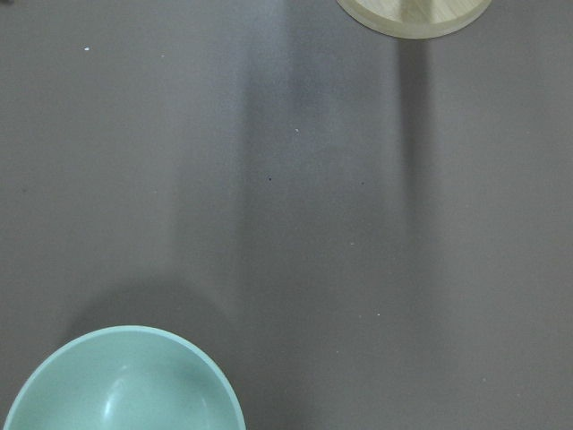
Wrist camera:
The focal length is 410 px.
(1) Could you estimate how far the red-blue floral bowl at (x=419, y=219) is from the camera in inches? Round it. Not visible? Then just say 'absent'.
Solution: absent
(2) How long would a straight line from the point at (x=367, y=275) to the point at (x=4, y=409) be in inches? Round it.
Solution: 11 inches
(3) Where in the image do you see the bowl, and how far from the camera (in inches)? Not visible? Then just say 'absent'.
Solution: (x=125, y=384), 11 inches
